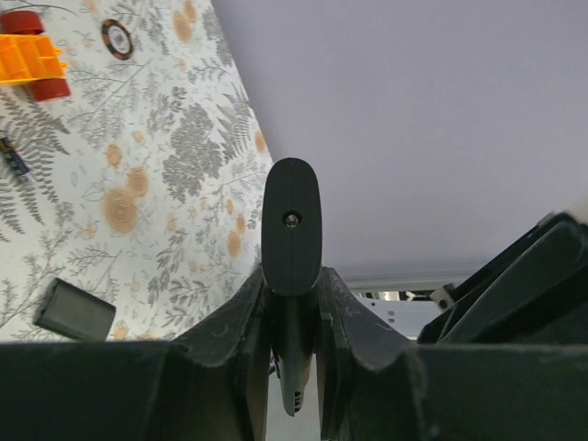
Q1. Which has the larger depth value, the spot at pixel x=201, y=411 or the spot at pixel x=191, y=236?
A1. The spot at pixel x=191, y=236.

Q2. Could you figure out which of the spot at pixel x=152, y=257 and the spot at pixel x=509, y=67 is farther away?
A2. It would be the spot at pixel x=509, y=67.

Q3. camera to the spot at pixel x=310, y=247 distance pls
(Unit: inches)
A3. That's 3.8 inches.

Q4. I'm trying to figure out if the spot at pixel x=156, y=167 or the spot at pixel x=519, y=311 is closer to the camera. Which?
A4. The nearer one is the spot at pixel x=519, y=311.

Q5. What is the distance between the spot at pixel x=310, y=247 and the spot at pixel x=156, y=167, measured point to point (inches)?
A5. 15.7 inches or so.

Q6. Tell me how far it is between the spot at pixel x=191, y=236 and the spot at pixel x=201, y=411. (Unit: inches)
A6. 18.5 inches

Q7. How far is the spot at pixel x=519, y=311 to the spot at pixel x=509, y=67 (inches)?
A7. I'd say 21.6 inches.

